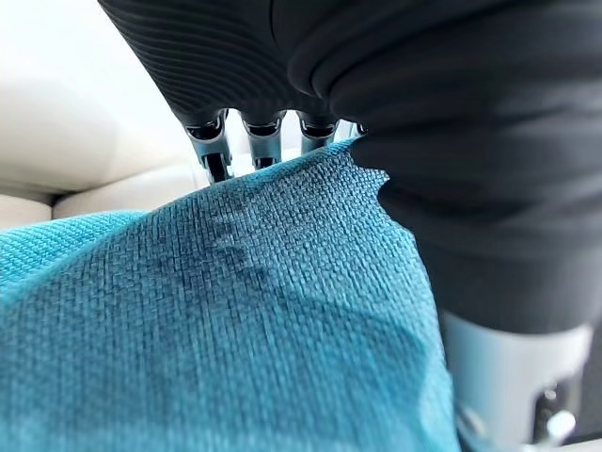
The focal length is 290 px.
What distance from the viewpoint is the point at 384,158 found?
0.061 meters

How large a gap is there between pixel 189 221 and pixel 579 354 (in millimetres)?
103

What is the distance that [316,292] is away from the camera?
8.2 cm

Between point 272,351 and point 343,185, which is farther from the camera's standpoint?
point 343,185

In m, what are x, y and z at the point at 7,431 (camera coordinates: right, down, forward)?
(-0.070, 0.044, 0.066)

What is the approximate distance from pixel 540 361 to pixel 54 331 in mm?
116

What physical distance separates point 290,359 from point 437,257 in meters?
0.043

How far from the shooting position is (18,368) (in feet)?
0.240

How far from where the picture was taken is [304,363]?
0.073 metres

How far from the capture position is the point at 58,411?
0.069 meters

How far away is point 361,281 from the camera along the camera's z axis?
83mm

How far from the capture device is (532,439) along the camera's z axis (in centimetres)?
6.9

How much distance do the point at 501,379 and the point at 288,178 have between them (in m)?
0.078

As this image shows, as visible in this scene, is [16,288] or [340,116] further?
[16,288]

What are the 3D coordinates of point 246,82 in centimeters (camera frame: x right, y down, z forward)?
(-1.7, -4.6, 8.5)

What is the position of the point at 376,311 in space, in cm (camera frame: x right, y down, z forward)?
(1.9, 1.8, 8.0)

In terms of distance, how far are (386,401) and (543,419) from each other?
0.035 meters

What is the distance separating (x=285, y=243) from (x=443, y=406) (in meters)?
0.058

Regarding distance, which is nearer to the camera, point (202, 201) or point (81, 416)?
point (81, 416)

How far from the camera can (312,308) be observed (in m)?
0.080

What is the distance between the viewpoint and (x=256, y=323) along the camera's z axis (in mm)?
78
